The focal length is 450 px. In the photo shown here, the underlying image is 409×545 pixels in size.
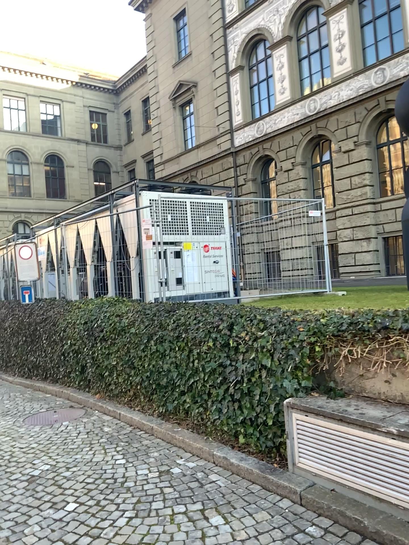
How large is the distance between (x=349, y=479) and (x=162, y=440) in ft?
6.16

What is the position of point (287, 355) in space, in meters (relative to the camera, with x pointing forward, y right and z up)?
(3.55, 0.66, -0.70)

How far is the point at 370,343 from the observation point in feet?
10.3

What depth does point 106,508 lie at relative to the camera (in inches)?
123

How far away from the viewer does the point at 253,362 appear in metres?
3.82

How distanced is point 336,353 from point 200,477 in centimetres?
141

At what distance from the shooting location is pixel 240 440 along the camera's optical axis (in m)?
3.79

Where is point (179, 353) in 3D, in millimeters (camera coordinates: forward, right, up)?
(4699, -256, -903)

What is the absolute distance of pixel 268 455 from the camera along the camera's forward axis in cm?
356

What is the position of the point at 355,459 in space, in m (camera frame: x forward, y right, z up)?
(2.87, 0.96, -1.23)

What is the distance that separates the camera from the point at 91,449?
13.7 feet

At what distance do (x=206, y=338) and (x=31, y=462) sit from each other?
190cm

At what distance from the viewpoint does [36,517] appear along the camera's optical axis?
10.2ft

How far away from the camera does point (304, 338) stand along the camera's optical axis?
348 cm

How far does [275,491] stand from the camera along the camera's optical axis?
313 cm
